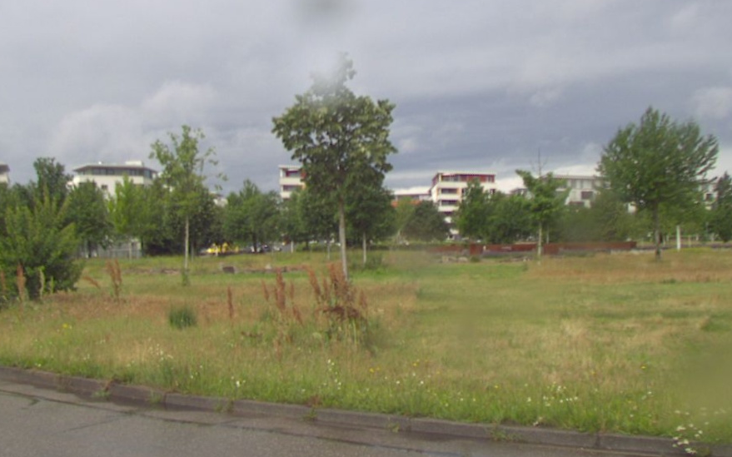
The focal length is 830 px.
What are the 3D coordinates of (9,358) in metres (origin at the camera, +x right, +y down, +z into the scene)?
(-5.02, 1.77, 11.12)

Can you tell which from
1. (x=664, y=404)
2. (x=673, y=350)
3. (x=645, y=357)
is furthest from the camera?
(x=673, y=350)

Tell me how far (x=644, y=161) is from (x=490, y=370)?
33761 mm

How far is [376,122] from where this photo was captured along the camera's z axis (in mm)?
18787

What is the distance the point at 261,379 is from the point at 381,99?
11.1 m

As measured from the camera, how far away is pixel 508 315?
1705 cm

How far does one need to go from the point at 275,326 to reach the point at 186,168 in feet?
60.3

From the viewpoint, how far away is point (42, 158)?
66232 millimetres

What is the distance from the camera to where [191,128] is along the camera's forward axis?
29.8 metres

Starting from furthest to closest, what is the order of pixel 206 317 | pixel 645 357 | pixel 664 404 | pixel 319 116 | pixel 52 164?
pixel 52 164, pixel 319 116, pixel 206 317, pixel 645 357, pixel 664 404

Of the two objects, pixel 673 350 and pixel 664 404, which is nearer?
pixel 664 404

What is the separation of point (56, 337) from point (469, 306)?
9.08 m

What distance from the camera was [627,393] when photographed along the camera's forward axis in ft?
26.9

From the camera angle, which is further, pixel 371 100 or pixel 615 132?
pixel 615 132

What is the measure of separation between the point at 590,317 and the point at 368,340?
5.20 metres

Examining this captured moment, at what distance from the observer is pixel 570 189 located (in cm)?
3799

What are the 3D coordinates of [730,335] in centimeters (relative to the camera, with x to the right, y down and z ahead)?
(499, 145, 1225)

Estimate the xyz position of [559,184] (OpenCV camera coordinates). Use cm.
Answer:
(839, -186, 3827)

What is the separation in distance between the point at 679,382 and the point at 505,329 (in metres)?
5.08

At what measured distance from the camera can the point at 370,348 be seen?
11062 millimetres

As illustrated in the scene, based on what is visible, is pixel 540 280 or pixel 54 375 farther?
pixel 540 280

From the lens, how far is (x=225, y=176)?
96.5ft

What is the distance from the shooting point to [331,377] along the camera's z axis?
29.5ft
